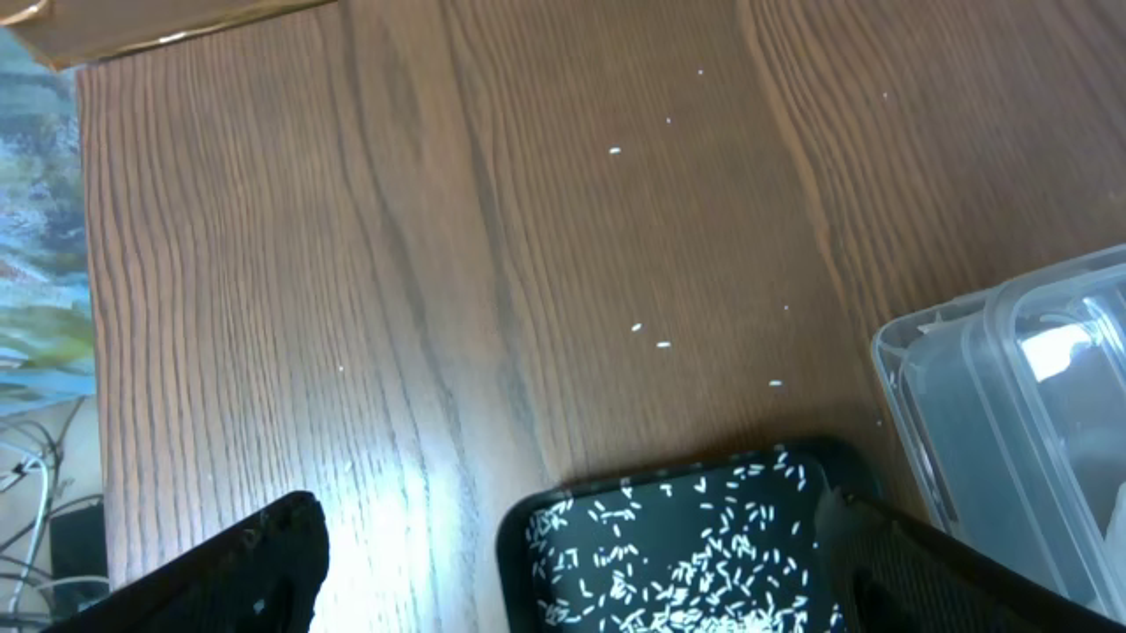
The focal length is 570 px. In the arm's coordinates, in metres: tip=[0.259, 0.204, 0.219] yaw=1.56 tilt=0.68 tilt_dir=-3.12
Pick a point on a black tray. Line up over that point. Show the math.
Black tray: pixel (662, 516)
Where the gripper would land: (575, 466)
Offset right in the picture ≈ 0.047 m
Offset up in the picture ≈ -0.025 m
Picture right, in the arm's axes = (cos(yaw), sin(yaw)) = (cos(1.56), sin(1.56)) = (0.011, 1.000)
Picture up, in the arm's axes = (-sin(yaw), cos(yaw)) = (-1.000, 0.011)
Move = offset right × picture right + offset up × picture up = 0.047 × (0.011, 1.000) + (-0.025) × (-1.000, 0.011) = (0.026, 0.047) m
Target = tip + move = (0.259, 0.204) + (0.026, 0.047) = (0.285, 0.251) m
Distance to move = √(0.026² + 0.047²) = 0.054 m
Already lined up (within 0.02 m)? 0.054 ≥ 0.02, so no
